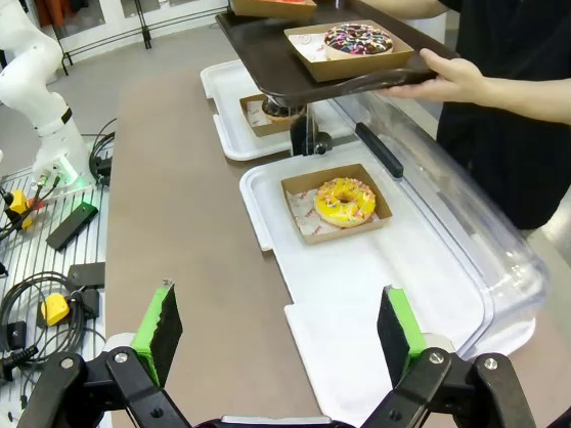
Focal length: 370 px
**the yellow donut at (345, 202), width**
9.4 cm

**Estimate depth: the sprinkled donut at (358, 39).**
45.1 cm

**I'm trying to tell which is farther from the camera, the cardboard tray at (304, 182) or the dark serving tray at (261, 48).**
the cardboard tray

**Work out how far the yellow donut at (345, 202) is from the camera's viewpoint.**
56.8 cm

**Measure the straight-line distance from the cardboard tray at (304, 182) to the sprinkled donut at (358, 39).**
25.7 cm

